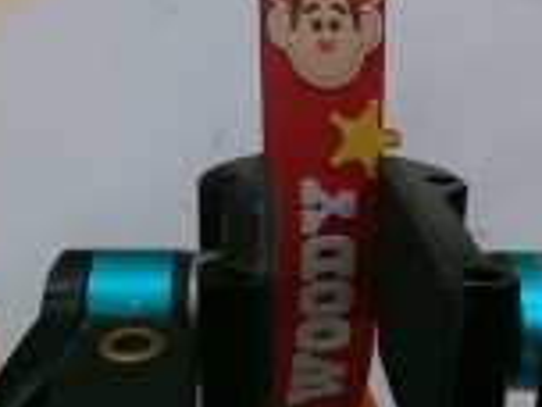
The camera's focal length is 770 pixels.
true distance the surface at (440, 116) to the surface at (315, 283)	8.6 inches
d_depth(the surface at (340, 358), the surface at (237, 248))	1.7 inches
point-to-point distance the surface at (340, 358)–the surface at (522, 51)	9.5 inches
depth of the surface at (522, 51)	13.1 inches
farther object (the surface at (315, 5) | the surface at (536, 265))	the surface at (315, 5)
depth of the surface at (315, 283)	4.8 inches
